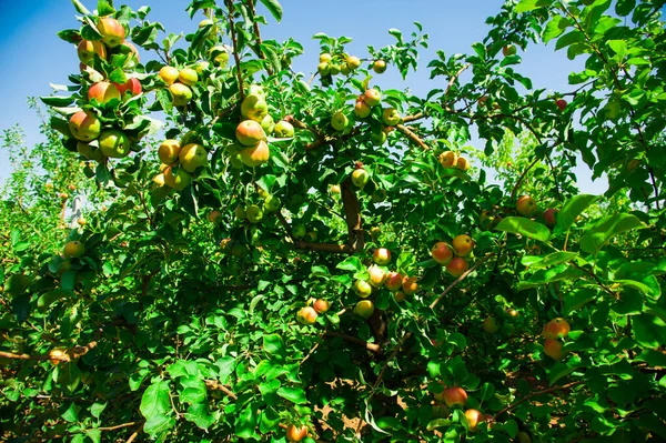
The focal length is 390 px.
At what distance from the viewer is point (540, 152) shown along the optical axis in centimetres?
203

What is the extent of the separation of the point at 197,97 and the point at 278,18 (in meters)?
0.42

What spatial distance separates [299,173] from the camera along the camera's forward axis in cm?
249

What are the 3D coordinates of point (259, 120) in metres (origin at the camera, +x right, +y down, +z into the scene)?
(-0.26, -0.35, 1.35)

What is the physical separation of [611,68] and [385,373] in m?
1.88

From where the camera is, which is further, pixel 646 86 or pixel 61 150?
pixel 61 150

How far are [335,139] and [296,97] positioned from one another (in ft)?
1.19

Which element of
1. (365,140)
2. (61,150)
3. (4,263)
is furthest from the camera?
(61,150)

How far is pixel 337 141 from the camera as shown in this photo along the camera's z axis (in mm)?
2430

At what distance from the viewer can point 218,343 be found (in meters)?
1.98

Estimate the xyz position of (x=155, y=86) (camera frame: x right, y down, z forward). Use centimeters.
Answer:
(-61, -47, 134)

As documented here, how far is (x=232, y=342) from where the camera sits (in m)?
1.91

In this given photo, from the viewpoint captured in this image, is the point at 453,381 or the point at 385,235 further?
the point at 385,235

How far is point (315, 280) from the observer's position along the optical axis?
2.28m

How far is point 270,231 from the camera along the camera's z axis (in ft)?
8.18

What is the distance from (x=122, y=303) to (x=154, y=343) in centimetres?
31

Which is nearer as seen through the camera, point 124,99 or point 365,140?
point 124,99

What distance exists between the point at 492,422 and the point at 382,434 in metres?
0.55

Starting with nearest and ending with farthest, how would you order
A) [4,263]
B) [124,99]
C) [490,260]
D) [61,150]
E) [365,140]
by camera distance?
[124,99]
[490,260]
[365,140]
[4,263]
[61,150]

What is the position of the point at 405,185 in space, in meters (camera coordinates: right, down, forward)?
(0.35, -0.17, 1.85)

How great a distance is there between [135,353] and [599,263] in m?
2.31

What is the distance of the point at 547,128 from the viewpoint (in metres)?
2.33

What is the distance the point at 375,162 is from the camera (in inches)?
85.9
